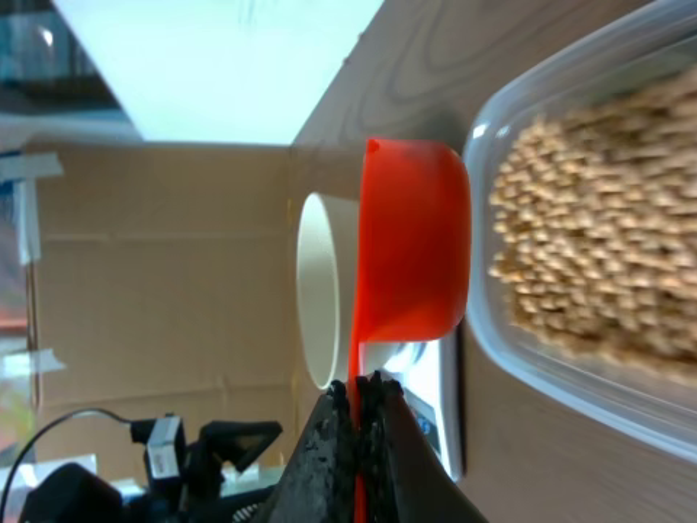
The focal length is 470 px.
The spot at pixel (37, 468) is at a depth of 108.4 centimetres.
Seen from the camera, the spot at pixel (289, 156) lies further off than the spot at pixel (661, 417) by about 103.9 centimetres.
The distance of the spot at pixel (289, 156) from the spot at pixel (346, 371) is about 89.5 centimetres.
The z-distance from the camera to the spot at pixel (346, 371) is 35.4 centimetres.
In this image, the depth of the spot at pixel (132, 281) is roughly 111.2 centimetres.
